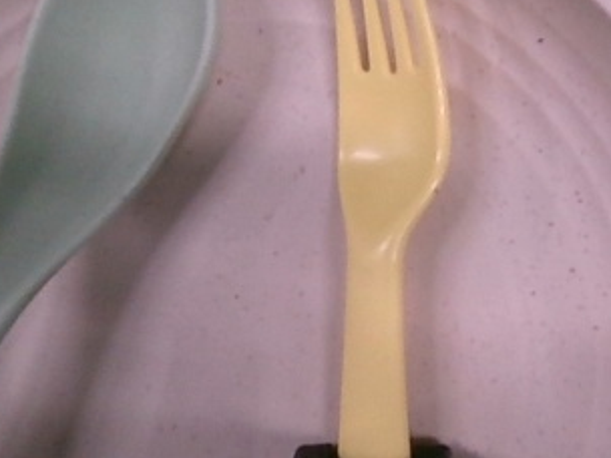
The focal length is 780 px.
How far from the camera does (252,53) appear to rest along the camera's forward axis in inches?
6.51

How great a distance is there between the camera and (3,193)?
0.16 meters

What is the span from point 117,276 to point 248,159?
0.04 metres

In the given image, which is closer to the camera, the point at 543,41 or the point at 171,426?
the point at 543,41

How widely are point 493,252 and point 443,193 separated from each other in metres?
0.02

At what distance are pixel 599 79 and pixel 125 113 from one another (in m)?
0.09

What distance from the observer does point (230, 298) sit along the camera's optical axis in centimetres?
16.6

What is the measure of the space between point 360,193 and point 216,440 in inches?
2.37

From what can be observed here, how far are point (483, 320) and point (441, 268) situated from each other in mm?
14

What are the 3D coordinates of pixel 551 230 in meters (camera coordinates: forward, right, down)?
(0.154, 0.050, 0.000)

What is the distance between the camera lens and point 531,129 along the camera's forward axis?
15.3 cm

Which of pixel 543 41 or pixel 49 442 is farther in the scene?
pixel 49 442

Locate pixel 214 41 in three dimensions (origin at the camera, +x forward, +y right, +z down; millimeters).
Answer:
(154, -17, -36)

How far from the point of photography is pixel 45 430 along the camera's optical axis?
174mm

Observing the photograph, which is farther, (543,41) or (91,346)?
(91,346)

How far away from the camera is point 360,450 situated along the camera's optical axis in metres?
0.15

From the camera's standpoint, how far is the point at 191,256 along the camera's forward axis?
16.8 cm

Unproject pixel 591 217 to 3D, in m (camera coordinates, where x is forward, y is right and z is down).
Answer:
(0.151, 0.058, -0.002)

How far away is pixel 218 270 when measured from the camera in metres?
0.17

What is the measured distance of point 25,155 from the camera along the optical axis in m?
0.16
